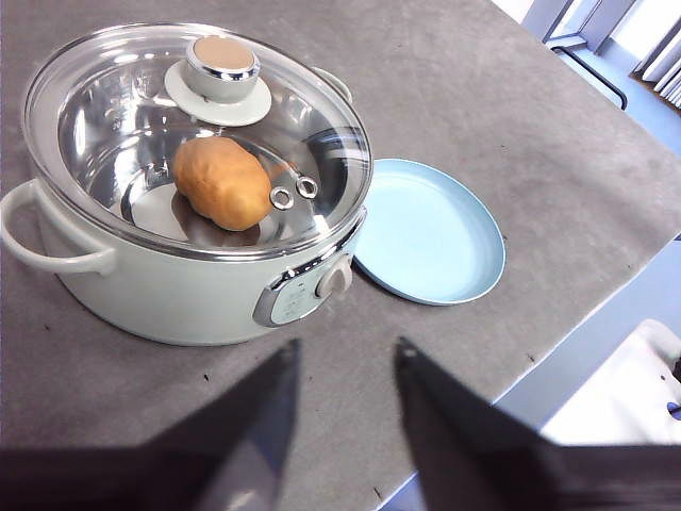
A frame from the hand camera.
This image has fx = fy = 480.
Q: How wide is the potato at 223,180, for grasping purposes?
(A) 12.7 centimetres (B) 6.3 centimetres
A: B
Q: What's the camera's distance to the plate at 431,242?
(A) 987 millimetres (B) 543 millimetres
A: B
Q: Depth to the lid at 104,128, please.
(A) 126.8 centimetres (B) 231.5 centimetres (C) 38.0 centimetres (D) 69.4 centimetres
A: C
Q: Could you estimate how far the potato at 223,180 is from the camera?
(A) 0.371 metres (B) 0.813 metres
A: A
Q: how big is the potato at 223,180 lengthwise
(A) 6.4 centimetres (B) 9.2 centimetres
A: B
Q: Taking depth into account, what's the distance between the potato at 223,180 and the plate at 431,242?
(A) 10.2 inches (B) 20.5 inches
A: A
